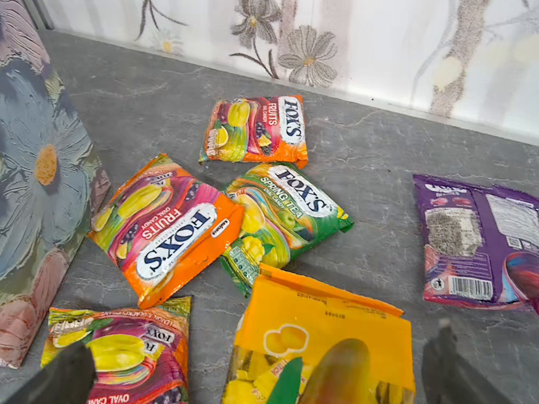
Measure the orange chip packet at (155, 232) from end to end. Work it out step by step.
Actual size ≈ 12.4 cm
Opposite edges: (117, 265), (211, 186)
Apparent size = √((211 - 117)² + (265 - 186)²) = 123 px
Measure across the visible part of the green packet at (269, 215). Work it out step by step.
Actual size ≈ 11.6 cm
Opposite edges: (242, 175), (296, 256)
Apparent size = √((296 - 242)² + (256 - 175)²) = 97 px
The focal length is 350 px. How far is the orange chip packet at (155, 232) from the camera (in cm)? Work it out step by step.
Depth = focal length × actual size / apparent size = 350 × 12.4 / 123 = 35.3 cm
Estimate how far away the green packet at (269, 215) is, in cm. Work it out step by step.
Depth = focal length × actual size / apparent size = 350 × 11.6 / 97 = 41.9 cm
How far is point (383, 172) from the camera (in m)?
0.461
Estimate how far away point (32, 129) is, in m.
0.306
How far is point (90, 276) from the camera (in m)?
0.386
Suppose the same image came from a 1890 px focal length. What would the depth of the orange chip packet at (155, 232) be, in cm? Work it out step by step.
Depth = focal length × actual size / apparent size = 1890 × 12.4 / 123 = 190.5 cm
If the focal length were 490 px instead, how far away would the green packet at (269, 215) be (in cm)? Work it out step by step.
Depth = focal length × actual size / apparent size = 490 × 11.6 / 97 = 58.6 cm
